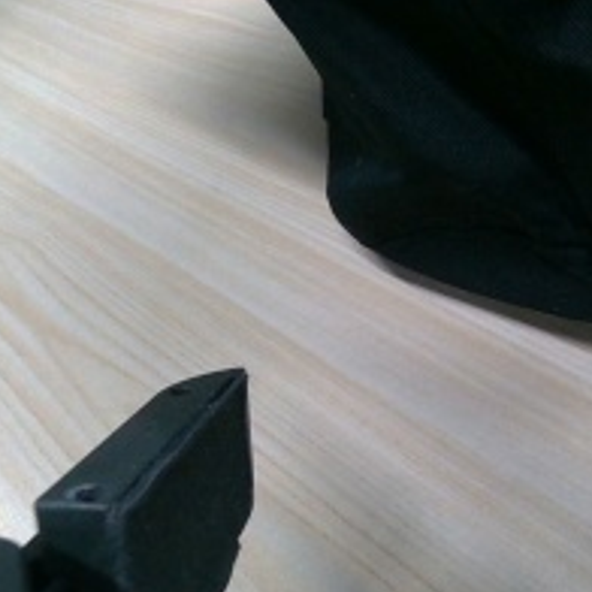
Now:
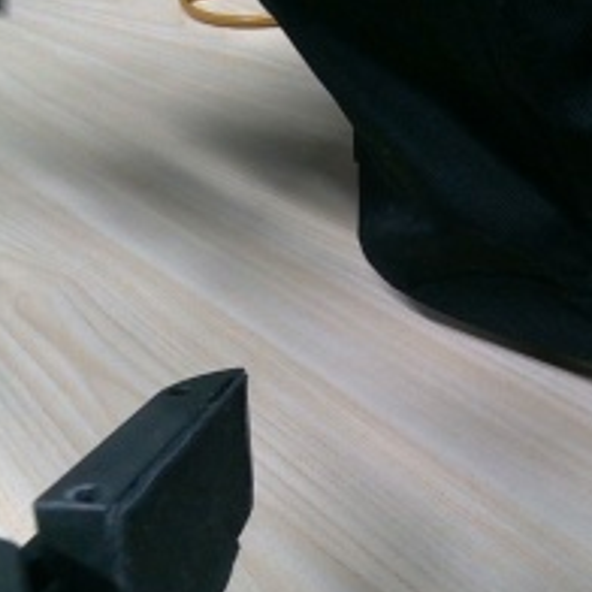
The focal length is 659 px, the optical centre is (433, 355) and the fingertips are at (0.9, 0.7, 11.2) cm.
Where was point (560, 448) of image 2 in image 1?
[533, 405]
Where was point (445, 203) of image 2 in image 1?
[414, 151]
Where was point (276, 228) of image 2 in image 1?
[242, 188]
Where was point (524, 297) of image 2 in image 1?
[495, 252]
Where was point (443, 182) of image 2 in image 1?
[411, 130]
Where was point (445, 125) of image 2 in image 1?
[413, 68]
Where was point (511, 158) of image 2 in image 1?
[482, 103]
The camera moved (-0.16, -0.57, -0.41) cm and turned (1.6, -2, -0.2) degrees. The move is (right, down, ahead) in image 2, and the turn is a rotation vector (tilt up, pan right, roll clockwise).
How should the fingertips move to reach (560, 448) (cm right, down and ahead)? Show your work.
In image 1: (533, 405)
Lens distortion: small
Without the rotation = (533, 405) rotated by (-1.6, 2, 0.2) degrees = (557, 424)
Disparity in y = 424 - 448 = -24 px
Pixels from centre = 424 - 355 = 69 px
Depth = (focal length * move down - pixels from centre * move ahead) / disparity = (659 * (-0.57) - 69 * (-0.41)) / (-24) = (-375.63 - (-28.29)) / (-24) = -347.34 / (-24) = 14.5 cm
Right of the camera = (x - centre x) * depth / focal length = (560 - 433) * 14.5 / 659 = 2.8 cm
Down from the camera = (y - centre y) * depth / focal length = (448 - 355) * 14.5 / 659 = 2.0 cm
Offset = (right, down, depth) - fingertips = (2.8, 2.0, 14.5) - (0.9, 0.7, 11.2) = (1.9, 1.3, 3.3) cm
Between the fingers? no
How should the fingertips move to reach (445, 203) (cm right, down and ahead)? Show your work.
In image 1: (414, 151)
Lens distortion: small
Without the rotation = (414, 151) rotated by (-1.6, 2, 0.2) degrees = (438, 171)
Disparity in y = 171 - 203 = -32 px
Pixels from centre = 171 - 355 = -184 px
Depth = (focal length * move down - pixels from centre * move ahead) / disparity = (659 * (-0.57) - (-184) * (-0.41)) / (-32) = (-375.63 - 75.44) / (-32) = -451.07 / (-32) = 14.1 cm
Right of the camera = (x - centre x) * depth / focal length = (445 - 433) * 14.1 / 659 = 0.3 cm
Down from the camera = (y - centre y) * depth / focal length = (203 - 355) * 14.1 / 659 = -3.3 cm
Offset = (right, down, depth) - fingertips = (0.3, -3.3, 14.1) - (0.9, 0.7, 11.2) = (-0.6, -4.0, 2.9) cm
Between the fingers? no
